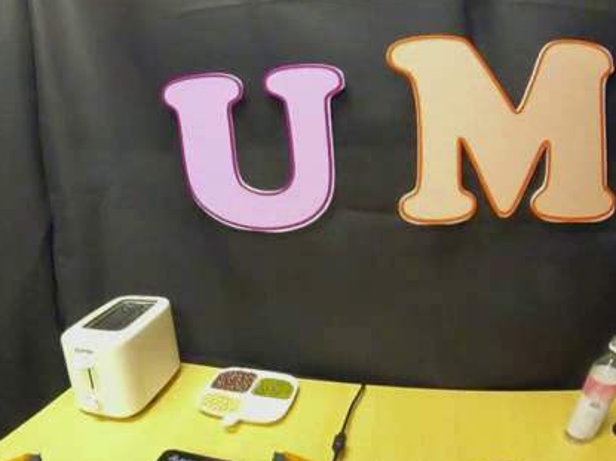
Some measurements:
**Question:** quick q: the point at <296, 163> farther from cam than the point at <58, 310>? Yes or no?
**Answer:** no

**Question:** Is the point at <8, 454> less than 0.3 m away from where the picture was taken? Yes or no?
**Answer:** no

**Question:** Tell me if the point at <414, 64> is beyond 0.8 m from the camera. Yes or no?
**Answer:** no

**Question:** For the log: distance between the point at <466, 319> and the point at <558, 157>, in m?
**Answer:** 0.313 m

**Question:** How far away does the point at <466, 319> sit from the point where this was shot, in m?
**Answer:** 0.725 m

